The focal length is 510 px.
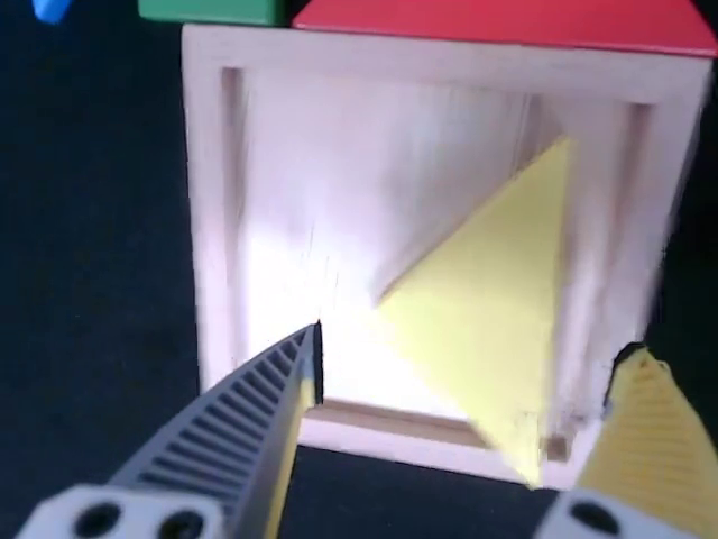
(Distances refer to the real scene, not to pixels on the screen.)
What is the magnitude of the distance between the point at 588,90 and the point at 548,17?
0.063 feet

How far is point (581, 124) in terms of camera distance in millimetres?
124

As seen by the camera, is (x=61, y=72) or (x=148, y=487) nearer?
(x=148, y=487)

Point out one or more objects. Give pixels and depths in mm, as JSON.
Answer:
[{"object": "tray", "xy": [214, 225], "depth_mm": 146}]

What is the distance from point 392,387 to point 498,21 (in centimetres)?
10.4

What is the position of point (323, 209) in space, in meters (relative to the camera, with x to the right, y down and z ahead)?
(-0.006, -0.015, 0.143)

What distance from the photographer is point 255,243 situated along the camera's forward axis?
0.150m

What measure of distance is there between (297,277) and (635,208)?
0.091 meters

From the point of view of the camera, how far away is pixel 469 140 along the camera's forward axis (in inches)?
5.12

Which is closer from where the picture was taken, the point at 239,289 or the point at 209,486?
the point at 209,486

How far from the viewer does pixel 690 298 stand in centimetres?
13.4

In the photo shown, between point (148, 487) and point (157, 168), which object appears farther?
point (157, 168)

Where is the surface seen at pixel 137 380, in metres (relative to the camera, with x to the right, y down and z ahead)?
(-0.071, 0.040, 0.174)

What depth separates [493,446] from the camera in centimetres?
15.4

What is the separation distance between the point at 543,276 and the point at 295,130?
0.077 meters

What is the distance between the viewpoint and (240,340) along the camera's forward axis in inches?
6.34

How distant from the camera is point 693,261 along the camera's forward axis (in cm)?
13.1

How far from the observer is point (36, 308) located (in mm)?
174
